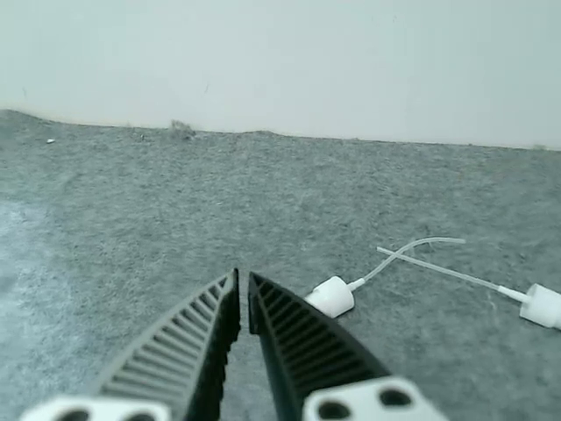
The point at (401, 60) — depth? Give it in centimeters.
36.2cm.
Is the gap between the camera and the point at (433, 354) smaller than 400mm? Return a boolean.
True
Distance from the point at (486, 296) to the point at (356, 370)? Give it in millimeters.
166mm.
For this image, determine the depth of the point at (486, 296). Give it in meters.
0.216m.
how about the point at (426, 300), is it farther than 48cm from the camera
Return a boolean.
False
